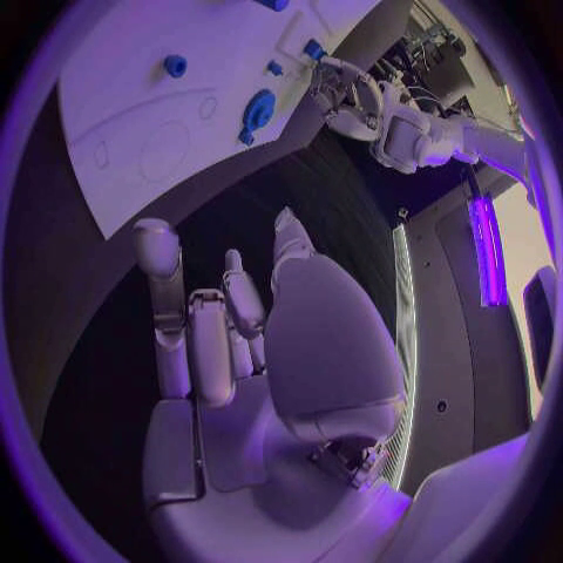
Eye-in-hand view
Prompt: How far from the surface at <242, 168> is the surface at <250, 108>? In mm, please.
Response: About 167 mm.

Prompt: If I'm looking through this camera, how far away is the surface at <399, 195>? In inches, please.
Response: The depth is 82.9 in.

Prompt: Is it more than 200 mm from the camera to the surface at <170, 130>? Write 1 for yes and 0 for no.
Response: 0

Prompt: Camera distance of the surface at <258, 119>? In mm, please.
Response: Somewhere near 190 mm.

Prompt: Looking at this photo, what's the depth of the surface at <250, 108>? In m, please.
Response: Somewhere near 0.171 m.

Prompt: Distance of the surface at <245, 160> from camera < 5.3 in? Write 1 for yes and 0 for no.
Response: 0

